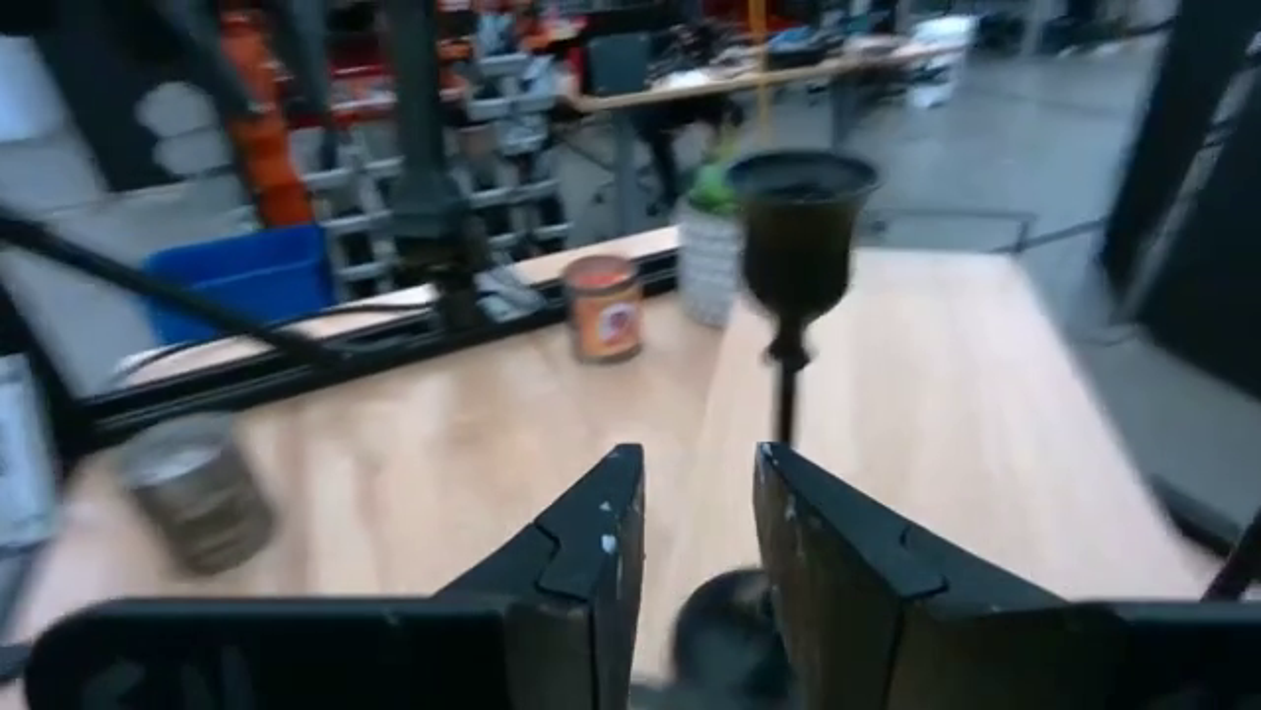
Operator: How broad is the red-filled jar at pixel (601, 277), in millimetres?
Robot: About 72 mm.
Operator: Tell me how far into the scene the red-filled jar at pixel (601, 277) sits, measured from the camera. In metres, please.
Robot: About 0.628 m.
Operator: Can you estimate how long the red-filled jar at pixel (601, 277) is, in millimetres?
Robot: About 112 mm.
